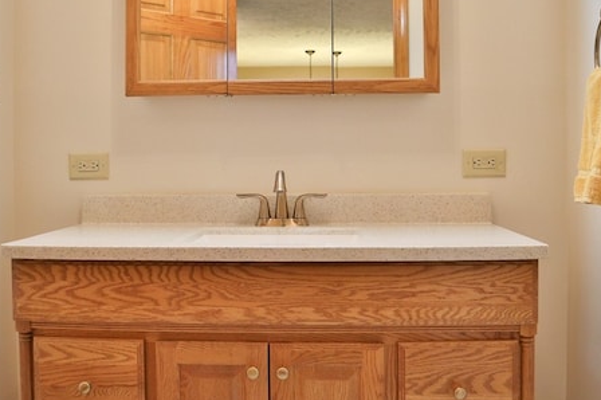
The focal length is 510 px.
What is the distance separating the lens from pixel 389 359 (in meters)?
1.10

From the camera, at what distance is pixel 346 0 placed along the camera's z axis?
1.52 metres

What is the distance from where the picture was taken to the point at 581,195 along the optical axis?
3.99 ft

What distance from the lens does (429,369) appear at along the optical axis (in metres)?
1.10

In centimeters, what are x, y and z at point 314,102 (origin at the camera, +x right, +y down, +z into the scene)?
(4, -30, 159)

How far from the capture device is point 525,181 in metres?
1.59

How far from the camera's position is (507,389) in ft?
3.60

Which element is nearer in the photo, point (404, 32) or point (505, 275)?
point (505, 275)

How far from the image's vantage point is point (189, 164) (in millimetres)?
1611

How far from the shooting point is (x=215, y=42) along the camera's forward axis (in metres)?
1.54

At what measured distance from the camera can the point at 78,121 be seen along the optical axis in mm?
1605

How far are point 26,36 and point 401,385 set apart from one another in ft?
4.92

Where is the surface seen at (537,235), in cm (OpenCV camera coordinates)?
(72, 11, 160)

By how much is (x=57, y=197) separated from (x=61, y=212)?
49 millimetres

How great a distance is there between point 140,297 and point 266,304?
0.27 metres

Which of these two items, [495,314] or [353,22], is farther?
[353,22]

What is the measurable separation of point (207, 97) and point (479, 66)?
85 centimetres

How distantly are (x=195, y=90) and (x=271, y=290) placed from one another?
73 cm

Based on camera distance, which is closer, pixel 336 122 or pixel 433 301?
pixel 433 301

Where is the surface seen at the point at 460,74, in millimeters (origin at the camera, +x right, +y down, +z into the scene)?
(493, -388, 1583)

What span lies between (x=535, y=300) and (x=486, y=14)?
0.92m
